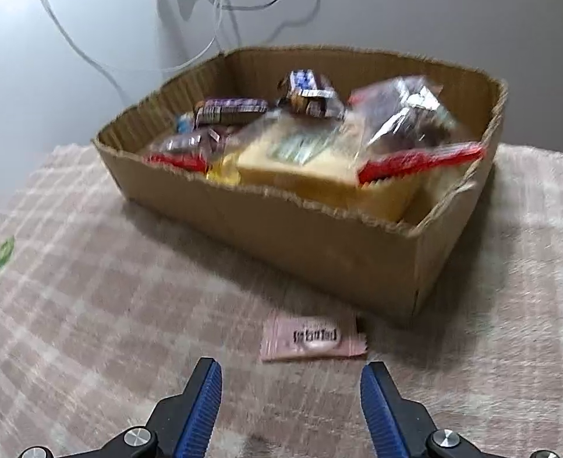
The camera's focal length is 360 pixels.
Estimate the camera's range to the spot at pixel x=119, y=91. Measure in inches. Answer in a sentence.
Along the camera's viewing axis, the spot at pixel x=119, y=91 is 23.3 inches out.
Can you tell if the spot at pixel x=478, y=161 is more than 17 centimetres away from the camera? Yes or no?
no
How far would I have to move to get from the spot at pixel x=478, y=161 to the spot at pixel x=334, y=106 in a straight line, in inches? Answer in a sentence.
The distance separating the spot at pixel x=478, y=161 and the spot at pixel x=334, y=106 is roughly 4.4 inches.
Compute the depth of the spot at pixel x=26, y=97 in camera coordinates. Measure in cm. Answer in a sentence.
The estimated depth of the spot at pixel x=26, y=97 from the camera is 42.0 centimetres.
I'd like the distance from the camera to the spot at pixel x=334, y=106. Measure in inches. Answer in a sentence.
Along the camera's viewing axis, the spot at pixel x=334, y=106 is 8.6 inches out.
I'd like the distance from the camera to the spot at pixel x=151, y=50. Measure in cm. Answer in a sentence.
Measured from the camera, the spot at pixel x=151, y=50 is 64.4 centimetres away.
